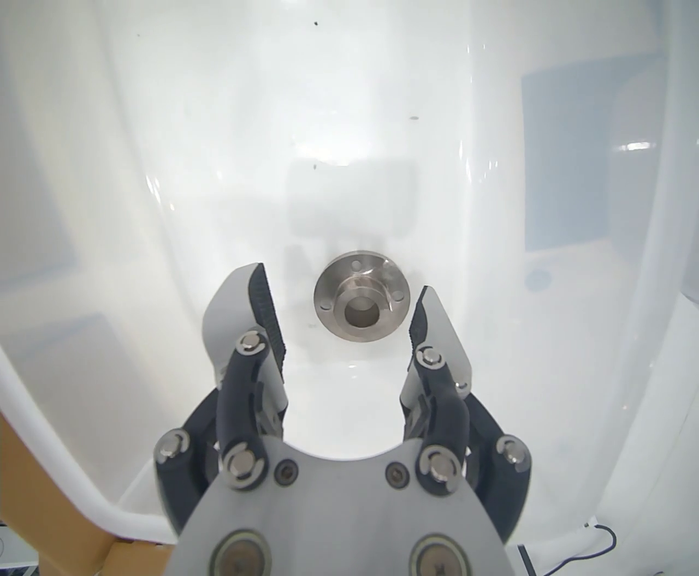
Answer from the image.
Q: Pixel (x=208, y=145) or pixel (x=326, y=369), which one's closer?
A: Pixel (x=208, y=145)
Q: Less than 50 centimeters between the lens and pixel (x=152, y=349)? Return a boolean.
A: True
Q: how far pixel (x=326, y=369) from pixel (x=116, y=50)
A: 21.9 centimeters
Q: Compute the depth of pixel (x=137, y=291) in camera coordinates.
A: 17.1 centimeters
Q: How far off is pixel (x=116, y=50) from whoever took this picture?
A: 12.0 centimeters
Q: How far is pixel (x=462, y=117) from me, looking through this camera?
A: 12.4 centimeters
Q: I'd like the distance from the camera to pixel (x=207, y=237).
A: 15.4 centimeters
